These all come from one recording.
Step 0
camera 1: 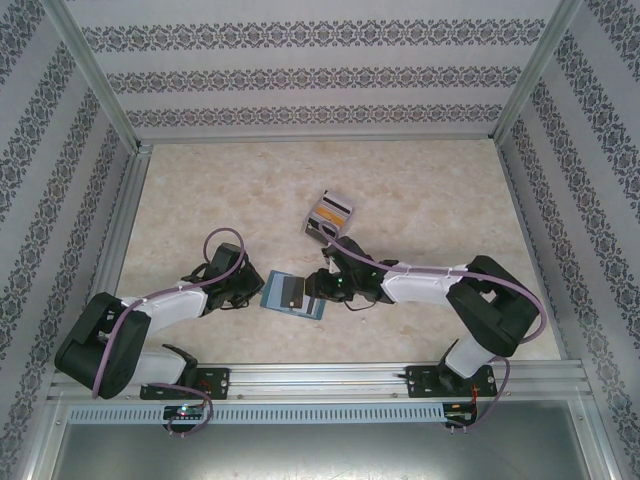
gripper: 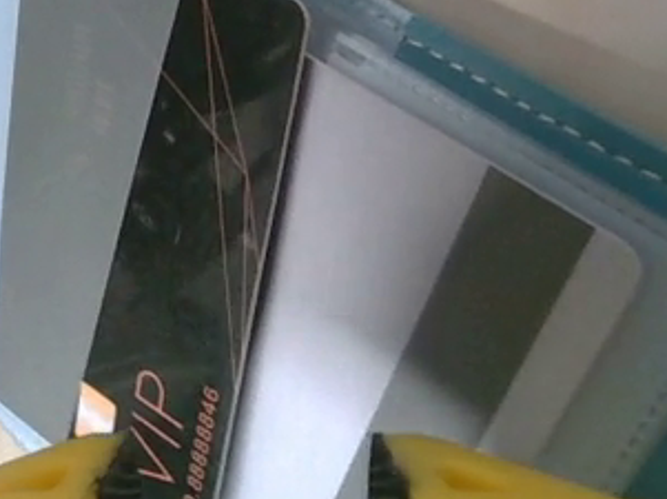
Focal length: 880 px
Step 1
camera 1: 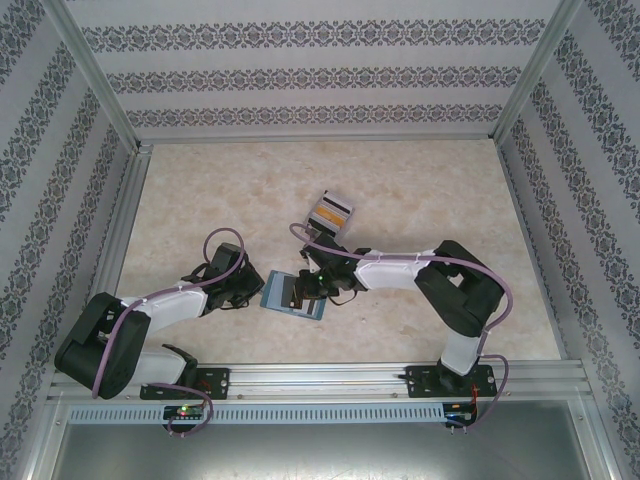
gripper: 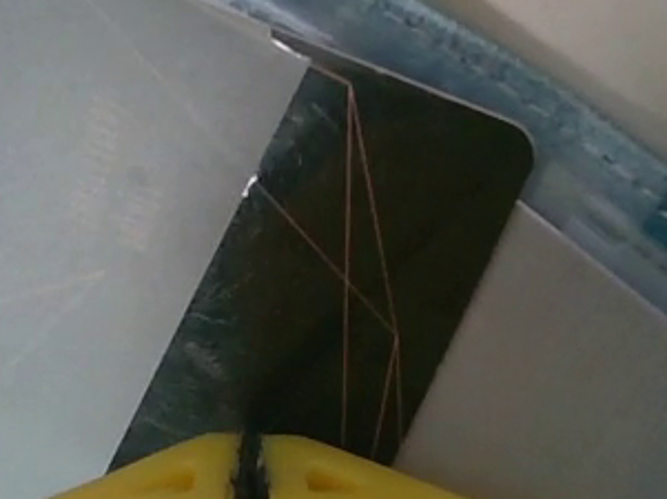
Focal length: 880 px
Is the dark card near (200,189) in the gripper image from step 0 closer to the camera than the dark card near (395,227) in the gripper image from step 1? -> no
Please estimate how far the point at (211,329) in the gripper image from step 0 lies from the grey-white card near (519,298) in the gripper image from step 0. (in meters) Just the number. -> 0.044
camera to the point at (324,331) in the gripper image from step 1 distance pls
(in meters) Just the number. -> 0.087
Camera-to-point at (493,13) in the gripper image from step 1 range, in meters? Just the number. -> 0.079
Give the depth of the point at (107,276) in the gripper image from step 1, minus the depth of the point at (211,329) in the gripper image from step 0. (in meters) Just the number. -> -0.031
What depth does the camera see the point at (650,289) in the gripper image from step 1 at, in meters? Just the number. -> 0.079
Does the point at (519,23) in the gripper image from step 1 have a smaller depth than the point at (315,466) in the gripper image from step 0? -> yes
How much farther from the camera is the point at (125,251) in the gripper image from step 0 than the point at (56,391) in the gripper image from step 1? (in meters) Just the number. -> 0.026
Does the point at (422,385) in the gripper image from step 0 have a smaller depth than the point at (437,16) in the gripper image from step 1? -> no
